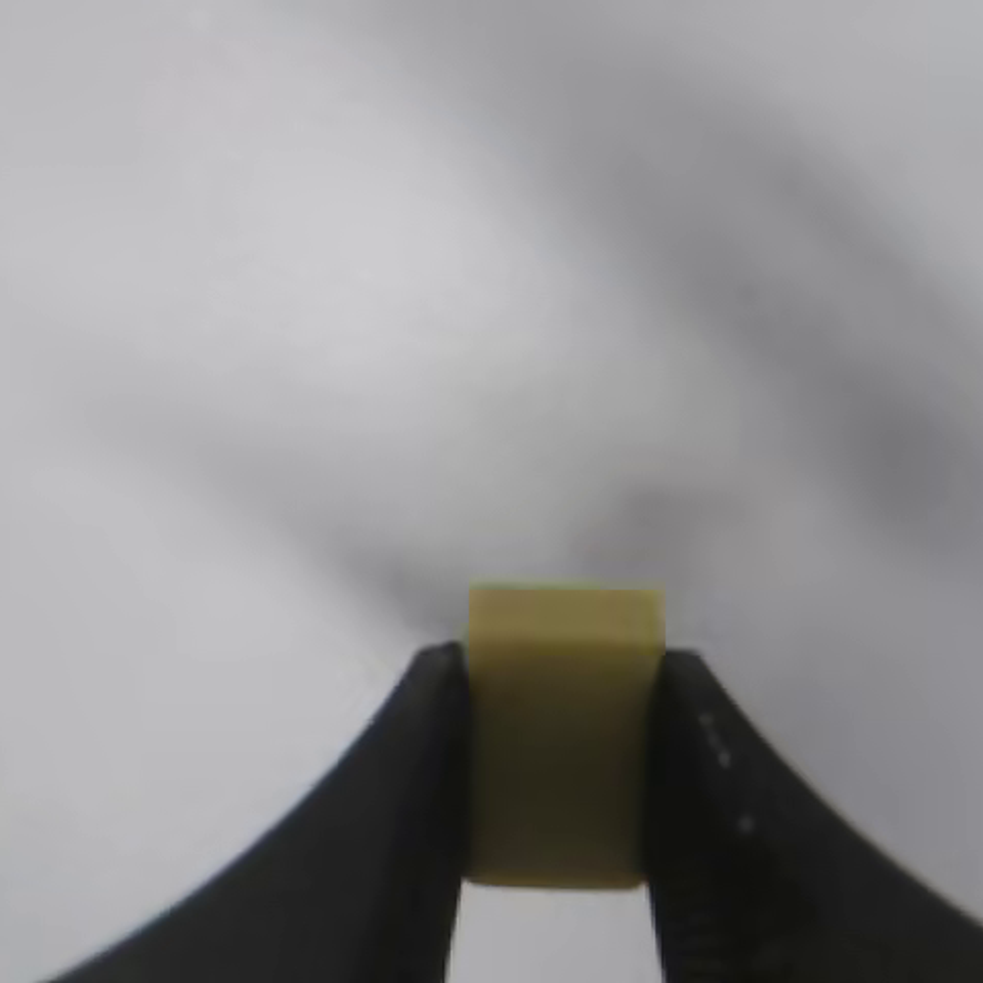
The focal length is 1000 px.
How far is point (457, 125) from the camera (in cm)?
13.6
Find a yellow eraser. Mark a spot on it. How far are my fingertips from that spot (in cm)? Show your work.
Where the fingertips would meet: at (558, 754), depth ≈ 12.0 cm
Yellow eraser: at (564, 660), depth ≈ 10.3 cm
Ahead = object depth - fingertip depth = 10.3 - 12.0 = -1.7 cm
Right of the fingertips ≈ 0.0 cm
Down from the fingertips ≈ -1.4 cm
Total distance = √(ahead² + right² + down²) = √((-1.7)² + 0.0² + (-1.4)²) = 2.2 cm
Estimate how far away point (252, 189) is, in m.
0.14
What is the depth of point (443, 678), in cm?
10.8
